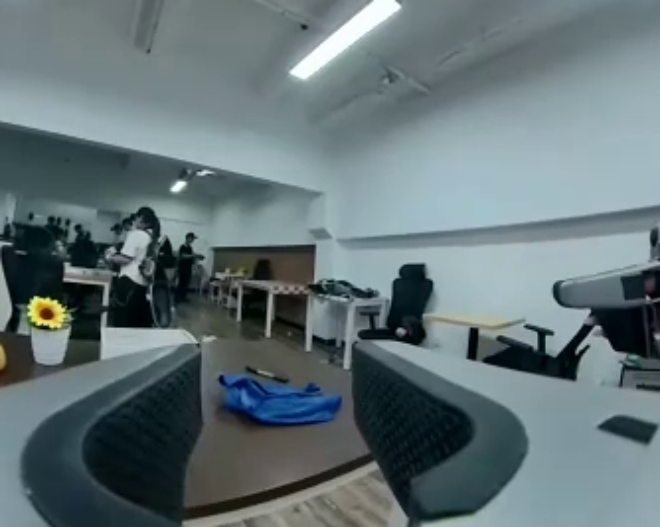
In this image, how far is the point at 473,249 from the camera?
8.945 ft

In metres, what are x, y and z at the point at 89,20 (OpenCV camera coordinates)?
(-2.477, -2.479, 1.839)

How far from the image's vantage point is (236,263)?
5819 mm

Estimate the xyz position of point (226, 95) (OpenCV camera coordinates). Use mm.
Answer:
(-1215, -2002, 3055)

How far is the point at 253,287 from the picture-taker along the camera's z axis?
4541 mm

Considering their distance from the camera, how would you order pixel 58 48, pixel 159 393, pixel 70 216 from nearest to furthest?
pixel 159 393
pixel 58 48
pixel 70 216

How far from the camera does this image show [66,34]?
1.755m

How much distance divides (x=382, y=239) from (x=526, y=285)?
164.2cm

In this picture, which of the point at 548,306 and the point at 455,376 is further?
the point at 548,306

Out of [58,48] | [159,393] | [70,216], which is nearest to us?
[159,393]

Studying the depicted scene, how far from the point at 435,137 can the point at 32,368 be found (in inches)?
133.23

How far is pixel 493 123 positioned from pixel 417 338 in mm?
2120

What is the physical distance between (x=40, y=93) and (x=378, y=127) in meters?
3.813

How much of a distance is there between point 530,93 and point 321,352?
134.35 inches

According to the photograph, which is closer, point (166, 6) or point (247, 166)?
point (166, 6)

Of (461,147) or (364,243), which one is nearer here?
(461,147)

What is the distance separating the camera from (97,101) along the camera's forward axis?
2.142 m

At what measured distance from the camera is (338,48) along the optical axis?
200.9 centimetres

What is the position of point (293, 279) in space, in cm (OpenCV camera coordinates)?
(-57.3, 26.0, 478.7)

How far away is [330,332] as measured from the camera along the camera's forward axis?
378.9cm

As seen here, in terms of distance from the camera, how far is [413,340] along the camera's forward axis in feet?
9.569

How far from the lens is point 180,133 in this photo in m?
2.758

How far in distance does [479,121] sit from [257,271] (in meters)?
4.369
